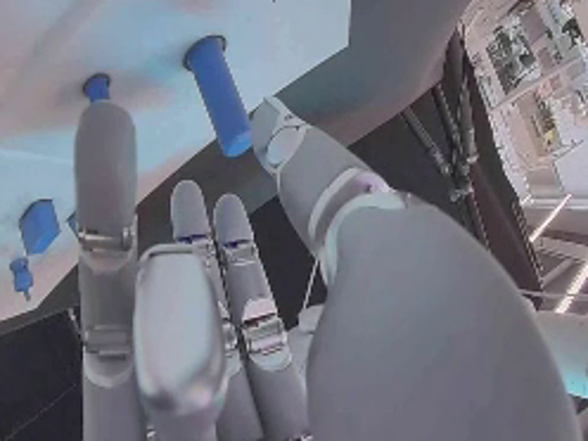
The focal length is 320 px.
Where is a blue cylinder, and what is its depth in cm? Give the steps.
Location: (205, 58)
Edges: (200, 41), (235, 154)
Size in the image = √((235 − 200)² + (154 − 41)²) = 118 px
Physical size ≈ 4.6 cm
Depth = focal length × physical size / size in the image = 320 × 4.6 / 118 = 12.5 cm
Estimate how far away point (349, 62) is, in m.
0.27
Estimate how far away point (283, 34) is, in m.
0.17
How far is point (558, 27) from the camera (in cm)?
237.8
